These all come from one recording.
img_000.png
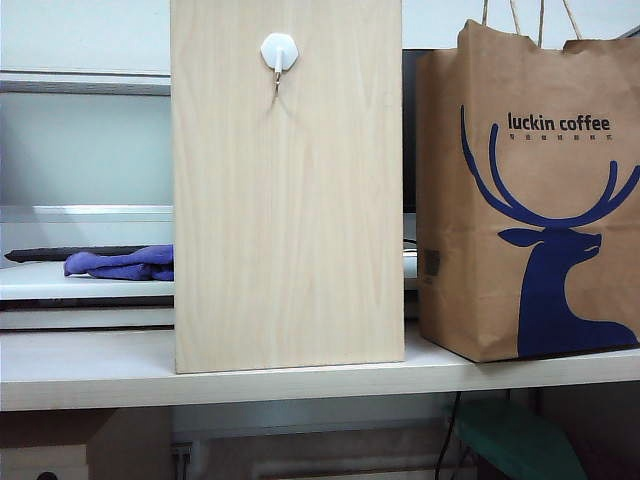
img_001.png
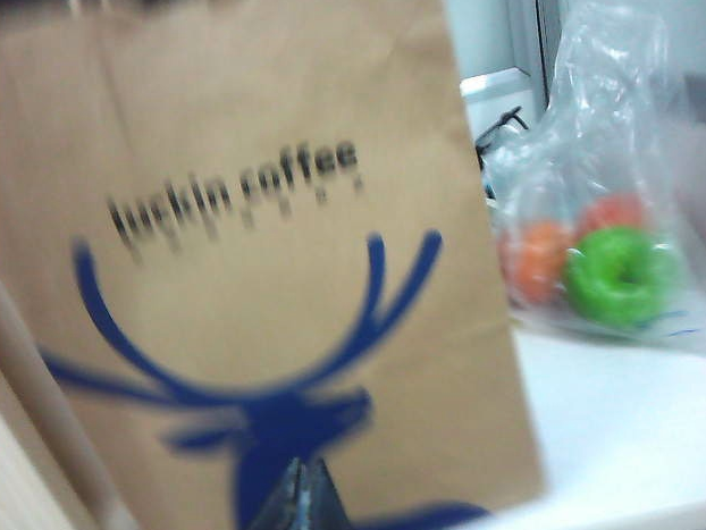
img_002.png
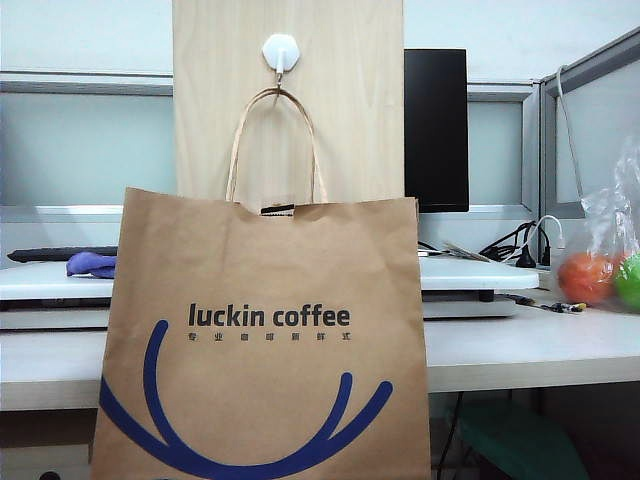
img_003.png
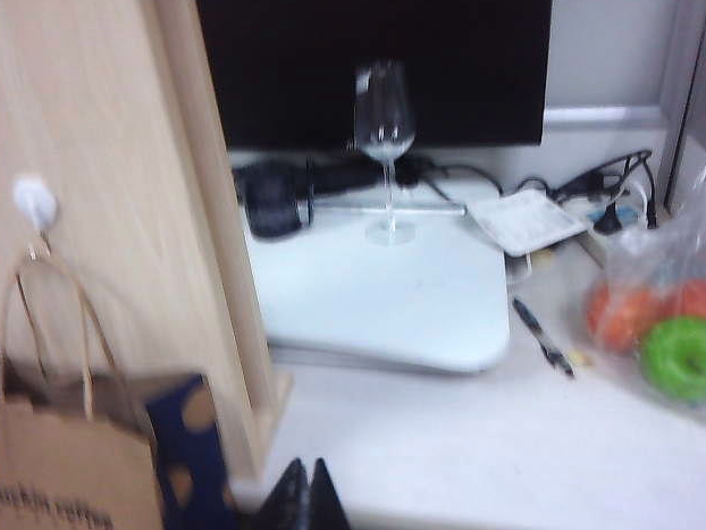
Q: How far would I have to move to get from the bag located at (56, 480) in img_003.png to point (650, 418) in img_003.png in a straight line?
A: 50.1 cm
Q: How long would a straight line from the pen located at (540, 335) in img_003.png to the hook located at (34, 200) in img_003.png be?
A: 50.8 cm
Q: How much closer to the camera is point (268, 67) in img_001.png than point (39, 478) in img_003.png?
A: 16.3 cm
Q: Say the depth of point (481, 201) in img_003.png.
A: 74.5 cm
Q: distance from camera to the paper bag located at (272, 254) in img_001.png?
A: 22.9 cm
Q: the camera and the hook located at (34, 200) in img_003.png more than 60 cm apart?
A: no
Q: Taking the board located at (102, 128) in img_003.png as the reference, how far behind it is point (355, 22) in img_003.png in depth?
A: 37.8 cm
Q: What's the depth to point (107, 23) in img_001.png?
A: 20.0 cm
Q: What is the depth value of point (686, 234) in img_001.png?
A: 35.5 cm
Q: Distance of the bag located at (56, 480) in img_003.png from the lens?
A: 36.6 cm
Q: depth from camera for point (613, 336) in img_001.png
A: 40.9 cm
